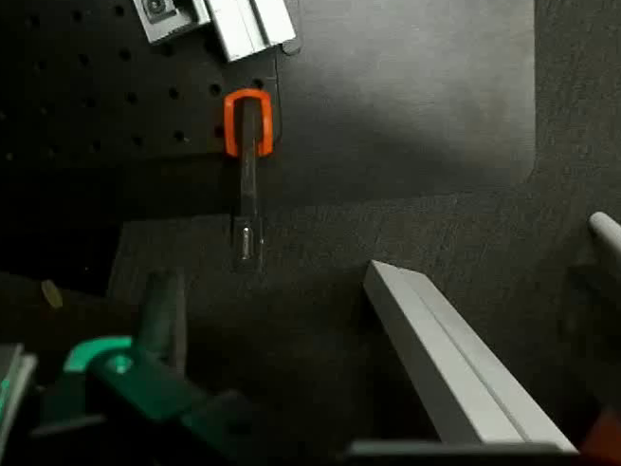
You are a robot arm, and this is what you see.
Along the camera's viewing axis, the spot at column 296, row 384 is 132 centimetres out.
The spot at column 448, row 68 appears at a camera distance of 44 centimetres.
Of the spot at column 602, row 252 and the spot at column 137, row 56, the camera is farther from the spot at column 602, row 252.
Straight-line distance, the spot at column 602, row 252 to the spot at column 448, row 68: 92 centimetres.
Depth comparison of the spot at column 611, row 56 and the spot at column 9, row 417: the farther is the spot at column 611, row 56.
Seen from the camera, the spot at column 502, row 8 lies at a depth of 43 centimetres.
